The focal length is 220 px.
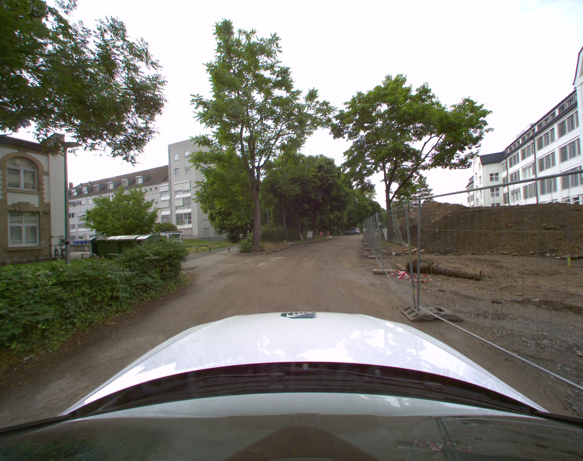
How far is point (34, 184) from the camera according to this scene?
57.8 feet

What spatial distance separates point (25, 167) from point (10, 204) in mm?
2648

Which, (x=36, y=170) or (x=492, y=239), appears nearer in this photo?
(x=492, y=239)

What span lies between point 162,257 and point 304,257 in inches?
291

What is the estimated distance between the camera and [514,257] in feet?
27.7

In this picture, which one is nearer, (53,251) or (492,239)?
(492,239)

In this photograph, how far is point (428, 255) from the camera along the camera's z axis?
10278 mm

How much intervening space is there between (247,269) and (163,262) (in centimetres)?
331

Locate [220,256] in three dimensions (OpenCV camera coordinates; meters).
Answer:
(-4.65, 1.68, 13.53)

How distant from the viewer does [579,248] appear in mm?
8299

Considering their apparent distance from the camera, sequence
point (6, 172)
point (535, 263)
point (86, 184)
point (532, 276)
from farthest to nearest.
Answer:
point (86, 184) → point (6, 172) → point (535, 263) → point (532, 276)

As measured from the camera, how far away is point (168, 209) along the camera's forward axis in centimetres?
4520

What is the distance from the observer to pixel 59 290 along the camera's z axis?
3.13 meters

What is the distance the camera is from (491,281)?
5687mm

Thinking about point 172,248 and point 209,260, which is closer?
point 172,248

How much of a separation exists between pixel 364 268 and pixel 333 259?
9.12ft

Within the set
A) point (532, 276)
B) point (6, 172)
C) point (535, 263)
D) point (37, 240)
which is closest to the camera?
point (532, 276)

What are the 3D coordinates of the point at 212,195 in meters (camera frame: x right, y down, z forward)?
(-5.40, -2.19, 14.21)

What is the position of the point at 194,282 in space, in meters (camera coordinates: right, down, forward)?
(-3.10, 1.60, 6.67)

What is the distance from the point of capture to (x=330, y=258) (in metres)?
11.1

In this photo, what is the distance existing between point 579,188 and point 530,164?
51.5 feet

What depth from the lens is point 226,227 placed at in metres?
29.5

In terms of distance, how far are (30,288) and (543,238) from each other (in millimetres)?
15258
